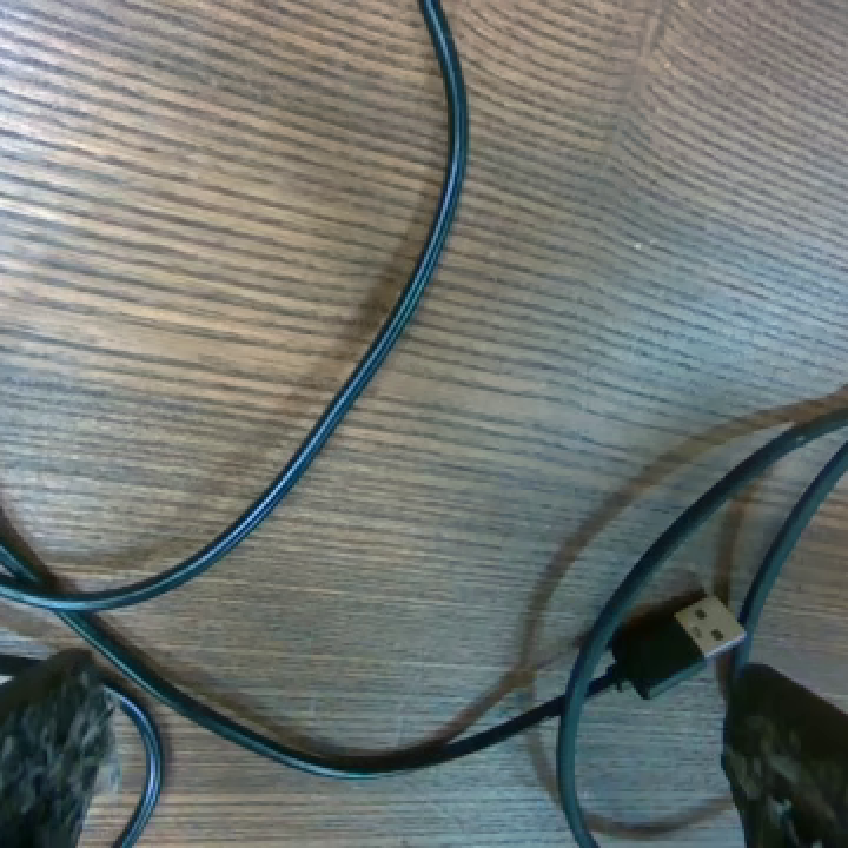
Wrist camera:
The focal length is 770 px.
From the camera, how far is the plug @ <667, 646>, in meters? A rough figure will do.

It's about 0.17 m away.

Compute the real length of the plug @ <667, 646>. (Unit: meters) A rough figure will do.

Probably 0.03 m.

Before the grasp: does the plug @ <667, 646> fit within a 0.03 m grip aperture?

yes

